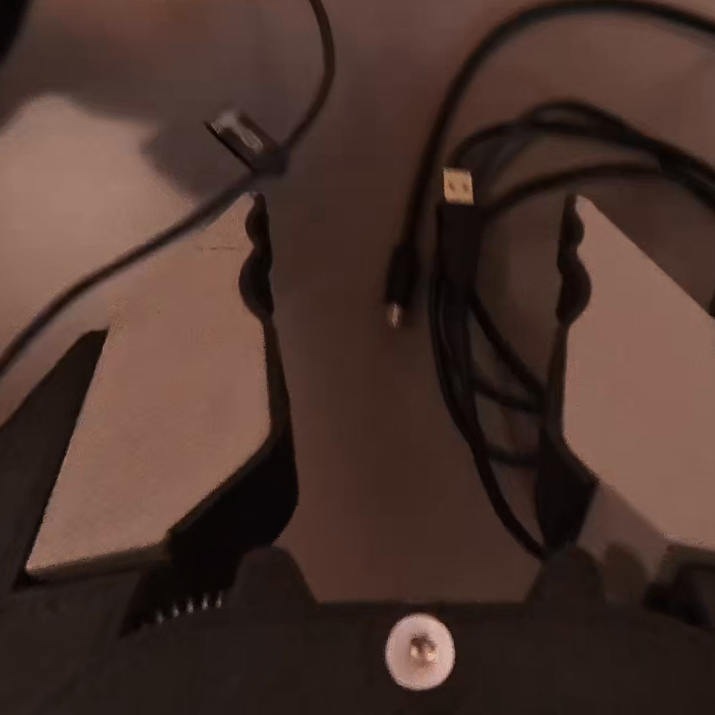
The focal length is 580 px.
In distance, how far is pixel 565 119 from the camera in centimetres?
22.0

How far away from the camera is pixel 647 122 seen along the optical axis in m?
0.215

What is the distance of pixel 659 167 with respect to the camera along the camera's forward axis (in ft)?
0.696

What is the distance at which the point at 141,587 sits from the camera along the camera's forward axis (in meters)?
0.066

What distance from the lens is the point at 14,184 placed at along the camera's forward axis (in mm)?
257

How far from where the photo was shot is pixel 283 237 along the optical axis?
241mm

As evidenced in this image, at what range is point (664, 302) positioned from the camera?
0.092 metres

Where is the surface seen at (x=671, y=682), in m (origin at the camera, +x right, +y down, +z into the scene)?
(0.026, 0.026, 0.052)

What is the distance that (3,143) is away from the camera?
0.256 meters

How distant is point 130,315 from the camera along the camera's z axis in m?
0.098
